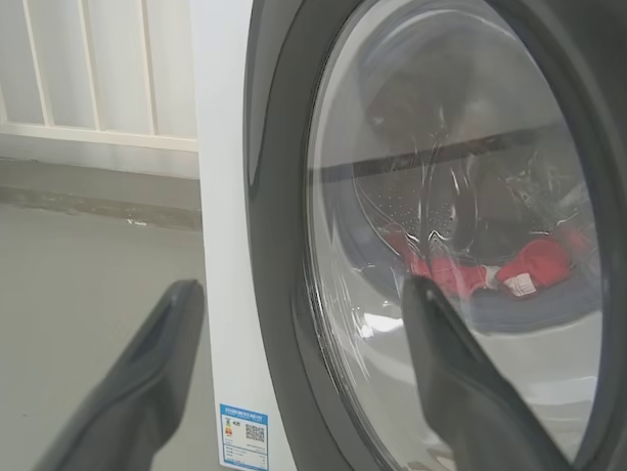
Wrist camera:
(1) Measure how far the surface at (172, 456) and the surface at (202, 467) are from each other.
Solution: 0.052 meters or so.
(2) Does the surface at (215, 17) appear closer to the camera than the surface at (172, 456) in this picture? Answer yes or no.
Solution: Yes
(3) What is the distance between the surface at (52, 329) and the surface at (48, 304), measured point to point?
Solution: Estimated: 0.113 meters.
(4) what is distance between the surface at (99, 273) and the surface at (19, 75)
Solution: I get 0.714 meters.
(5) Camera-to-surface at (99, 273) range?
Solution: 1.257 meters.
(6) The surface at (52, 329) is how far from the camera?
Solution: It's about 1.036 meters away.
